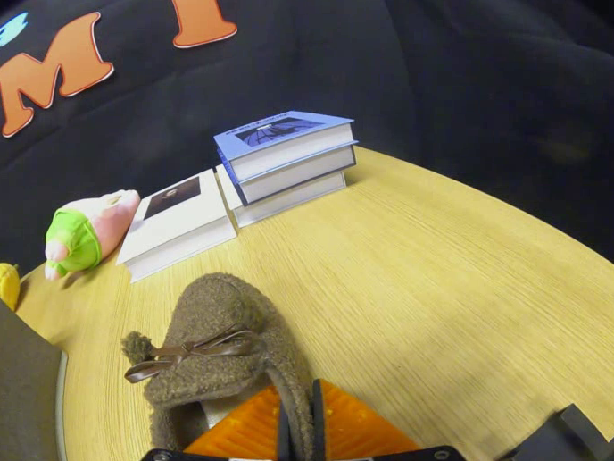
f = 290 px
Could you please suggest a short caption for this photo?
Fuzzy brown item and books on a table
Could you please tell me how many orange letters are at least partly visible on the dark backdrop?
Two letters
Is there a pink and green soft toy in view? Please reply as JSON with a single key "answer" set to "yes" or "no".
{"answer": "yes"}
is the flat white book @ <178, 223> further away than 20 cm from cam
yes
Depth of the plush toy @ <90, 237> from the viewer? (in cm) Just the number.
36.5
